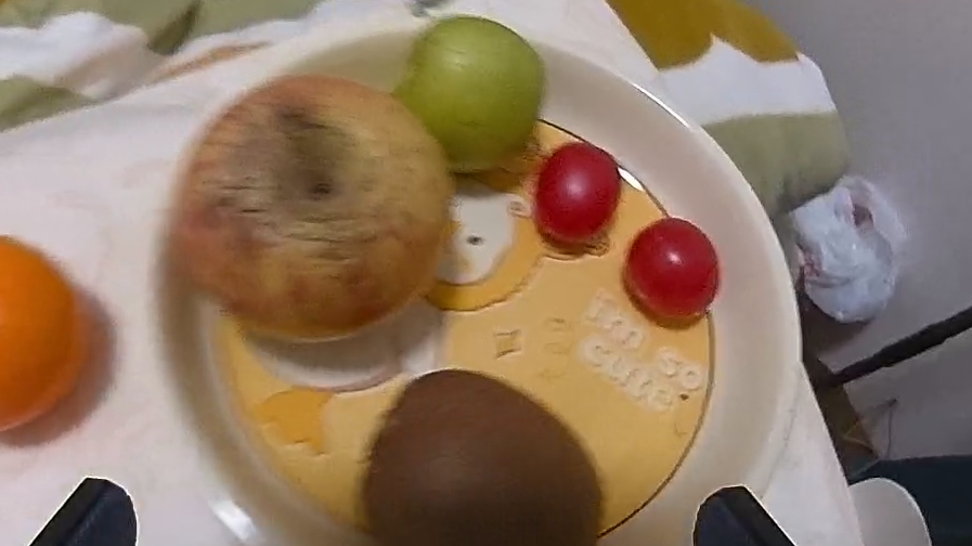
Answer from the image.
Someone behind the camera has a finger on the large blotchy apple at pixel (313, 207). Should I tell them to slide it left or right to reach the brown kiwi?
right
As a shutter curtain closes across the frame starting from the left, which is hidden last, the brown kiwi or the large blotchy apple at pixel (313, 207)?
the brown kiwi
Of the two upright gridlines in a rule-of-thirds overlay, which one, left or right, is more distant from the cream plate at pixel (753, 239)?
left
